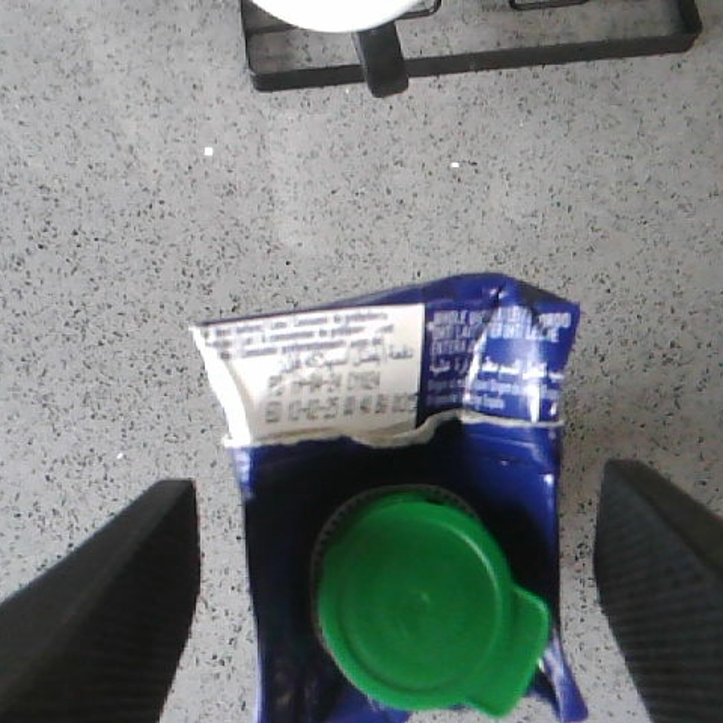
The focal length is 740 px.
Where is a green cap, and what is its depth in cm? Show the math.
Pixel: (422, 604)
Edges: (345, 675), (500, 551)
Size in pixels = sqrt((500 - 345)^2 + (675 - 551)^2) = 198 px
Physical size: about 3.1 cm
Distance from the camera = focal length * physical size / size in pixels = 740 * 3.1 / 198 = 11.6 cm
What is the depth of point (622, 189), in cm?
36.7
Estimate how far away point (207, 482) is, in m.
0.312
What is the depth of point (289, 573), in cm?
12.6
